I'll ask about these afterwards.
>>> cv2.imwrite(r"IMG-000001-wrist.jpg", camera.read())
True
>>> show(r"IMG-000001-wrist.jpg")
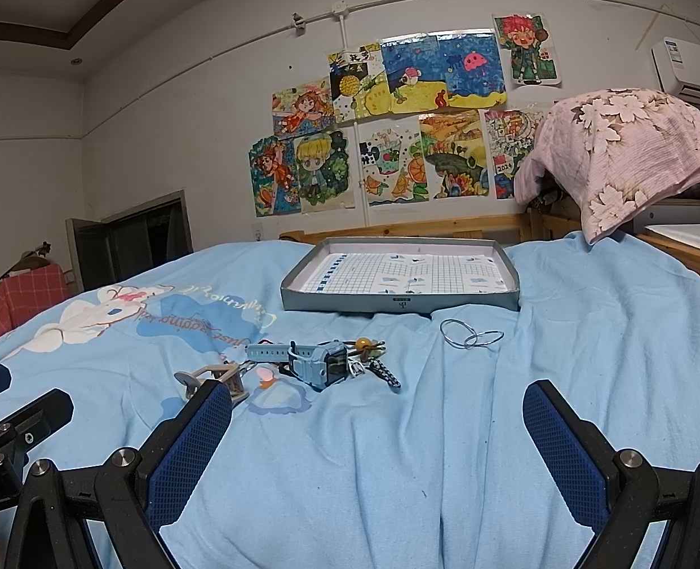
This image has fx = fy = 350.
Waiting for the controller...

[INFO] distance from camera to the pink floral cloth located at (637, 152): 46 cm.
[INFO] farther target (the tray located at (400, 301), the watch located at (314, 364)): The tray.
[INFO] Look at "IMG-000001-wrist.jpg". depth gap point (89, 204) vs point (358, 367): 171 cm.
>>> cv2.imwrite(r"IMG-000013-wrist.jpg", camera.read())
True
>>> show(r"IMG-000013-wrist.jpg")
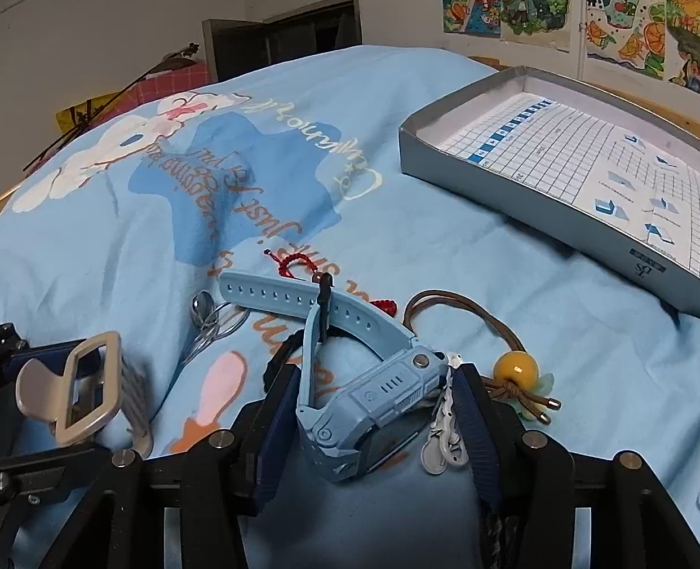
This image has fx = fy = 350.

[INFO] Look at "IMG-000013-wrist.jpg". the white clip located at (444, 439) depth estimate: 10 cm.
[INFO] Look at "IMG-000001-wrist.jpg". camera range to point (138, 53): 162 cm.
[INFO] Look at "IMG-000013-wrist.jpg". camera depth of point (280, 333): 15 cm.
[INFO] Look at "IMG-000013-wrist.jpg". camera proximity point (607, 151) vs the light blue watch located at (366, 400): The light blue watch located at (366, 400).
